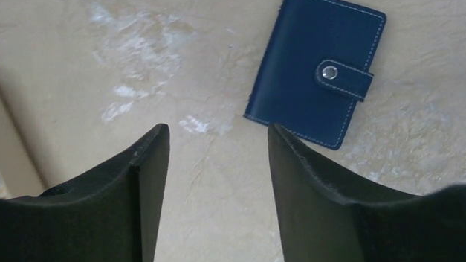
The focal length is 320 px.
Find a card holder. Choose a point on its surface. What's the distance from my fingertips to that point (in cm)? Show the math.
Where the fingertips would meet: at (218, 130), depth ≈ 15.0 cm
Card holder: at (313, 82), depth ≈ 23.6 cm
Ahead = object depth - fingertip depth = 23.6 - 15.0 = 8.6 cm
Right of the fingertips ≈ 6.8 cm
Down from the fingertips ≈ -2.6 cm
Total distance = √(ahead² + right² + down²) = √(8.6² + 6.8² + (-2.6)²) = 11.3 cm
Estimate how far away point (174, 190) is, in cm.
27.8
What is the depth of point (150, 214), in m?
0.105
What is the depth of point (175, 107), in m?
0.276
